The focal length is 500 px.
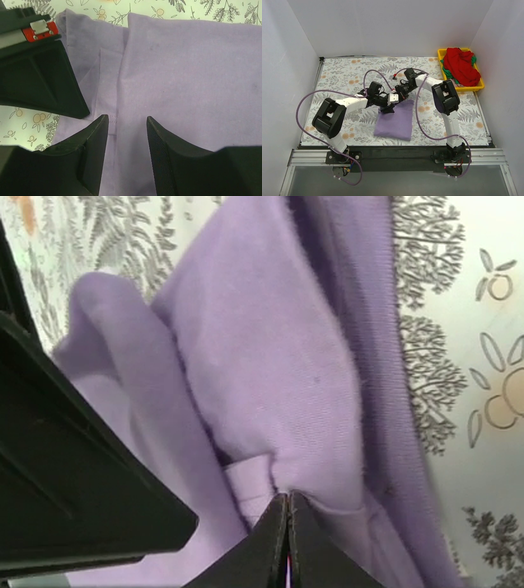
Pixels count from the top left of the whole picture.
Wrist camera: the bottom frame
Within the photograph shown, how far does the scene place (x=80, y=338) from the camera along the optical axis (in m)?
0.198

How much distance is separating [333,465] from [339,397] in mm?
20

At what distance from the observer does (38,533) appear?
0.421 feet

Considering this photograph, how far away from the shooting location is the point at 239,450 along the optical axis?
0.174 metres

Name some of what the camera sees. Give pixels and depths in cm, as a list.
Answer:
- purple shirt (267,346): 15.5 cm

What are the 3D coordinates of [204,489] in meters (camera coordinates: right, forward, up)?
(-0.020, 0.178, -0.035)

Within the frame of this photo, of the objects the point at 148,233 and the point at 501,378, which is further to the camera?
the point at 148,233

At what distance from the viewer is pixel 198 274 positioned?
17.9cm

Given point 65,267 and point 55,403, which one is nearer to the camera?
point 55,403

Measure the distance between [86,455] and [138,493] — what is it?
1.8 centimetres

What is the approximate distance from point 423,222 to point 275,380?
0.060 meters

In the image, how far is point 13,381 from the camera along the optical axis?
14.0 centimetres

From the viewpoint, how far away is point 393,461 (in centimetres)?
13.9

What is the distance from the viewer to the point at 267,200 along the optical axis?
0.144 m

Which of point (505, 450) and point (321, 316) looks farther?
point (321, 316)

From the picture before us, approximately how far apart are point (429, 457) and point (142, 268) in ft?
0.562

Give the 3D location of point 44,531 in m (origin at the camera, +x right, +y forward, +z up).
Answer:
(-0.056, 0.129, -0.036)

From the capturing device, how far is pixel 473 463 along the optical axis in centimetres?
12.2
